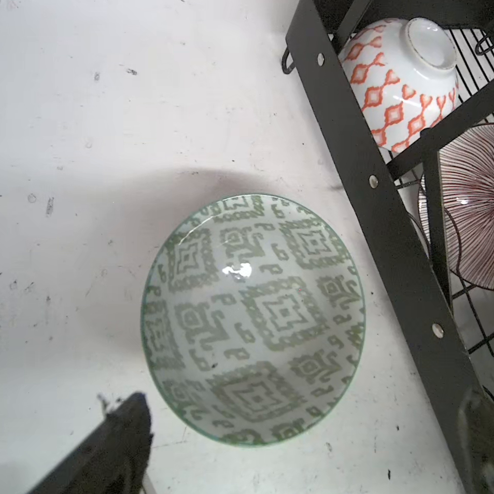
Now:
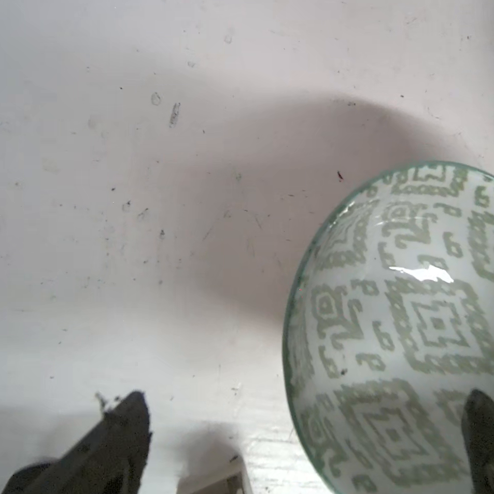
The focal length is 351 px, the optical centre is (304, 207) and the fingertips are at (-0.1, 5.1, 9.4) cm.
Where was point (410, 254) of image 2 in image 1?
[253, 267]
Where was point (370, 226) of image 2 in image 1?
[214, 251]
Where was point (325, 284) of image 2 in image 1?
[187, 302]
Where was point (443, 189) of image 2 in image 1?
[251, 212]
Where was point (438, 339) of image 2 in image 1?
[287, 323]
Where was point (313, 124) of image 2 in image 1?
[166, 192]
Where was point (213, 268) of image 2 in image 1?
[97, 317]
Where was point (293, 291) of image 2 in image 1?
[144, 304]
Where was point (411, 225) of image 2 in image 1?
[247, 245]
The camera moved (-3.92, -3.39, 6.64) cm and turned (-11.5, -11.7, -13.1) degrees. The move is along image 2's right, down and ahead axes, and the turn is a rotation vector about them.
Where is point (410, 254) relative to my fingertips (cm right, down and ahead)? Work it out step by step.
Same point in image 1: (253, 267)
Lens distortion: small
Without the rotation = (253, 267) rotated by (11.5, 11.7, 13.1) degrees = (321, 191)
Disparity in x = 321 - 410 = -89 px
Pixels from centre = 321 - 304 = 17 px
Depth = (focal length * move right - pixels from centre * move ahead) / disparity = (351 * (-3.92) - 17 * 6.64) / (-89) = (-1375.92 - 112.88) / (-89) = -1488.8 / (-89) = 16.7 cm
Right of the camera = (x - centre x) * depth / focal length = (410 - 304) * 16.7 / 351 = 5.0 cm
Down from the camera = (y - centre y) * depth / focal length = (254 - 207) * 16.7 / 351 = 2.2 cm
From the fingertips = (right, down, depth) - fingertips = (5.0, 2.2, 16.7) - (-0.1, 5.1, 9.4) = (5.1, -2.9, 7.3) cm
Between the fingers? no
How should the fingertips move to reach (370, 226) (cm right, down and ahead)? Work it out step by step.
Same point in image 1: (214, 251)
Lens distortion: small
Without the rotation = (214, 251) rotated by (11.5, 11.7, 13.1) degrees = (288, 168)
Disparity in x = 288 - 370 = -82 px
Pixels from centre = 288 - 304 = -16 px
Depth = (focal length * move right - pixels from centre * move ahead) / disparity = (351 * (-3.92) - (-16) * 6.64) / (-82) = (-1375.92 - (-106.24)) / (-82) = -1269.68 / (-82) = 15.5 cm
Right of the camera = (x - centre x) * depth / focal length = (370 - 304) * 15.5 / 351 = 2.9 cm
Down from the camera = (y - centre y) * depth / focal length = (226 - 207) * 15.5 / 351 = 0.8 cm
From the fingertips = (right, down, depth) - fingertips = (2.9, 0.8, 15.5) - (-0.1, 5.1, 9.4) = (3.0, -4.3, 6.1) cm
Between the fingers? no
